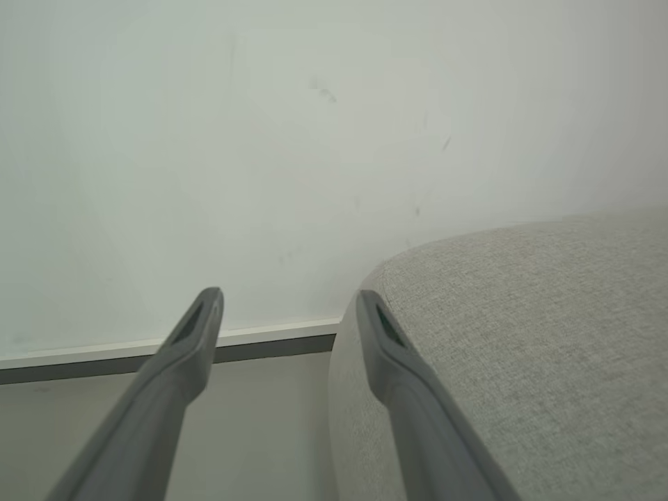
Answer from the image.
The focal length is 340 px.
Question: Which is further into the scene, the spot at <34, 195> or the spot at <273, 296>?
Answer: spot at <273, 296>

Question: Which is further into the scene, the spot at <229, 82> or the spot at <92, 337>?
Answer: spot at <92, 337>

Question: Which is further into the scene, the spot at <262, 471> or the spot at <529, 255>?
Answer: spot at <262, 471>

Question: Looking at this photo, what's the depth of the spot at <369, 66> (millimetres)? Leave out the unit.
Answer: 385

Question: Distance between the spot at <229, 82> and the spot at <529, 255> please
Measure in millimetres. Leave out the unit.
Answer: 329

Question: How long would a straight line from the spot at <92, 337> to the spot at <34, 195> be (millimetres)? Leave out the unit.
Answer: 241

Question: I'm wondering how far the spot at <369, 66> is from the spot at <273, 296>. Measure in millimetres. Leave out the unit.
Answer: 337

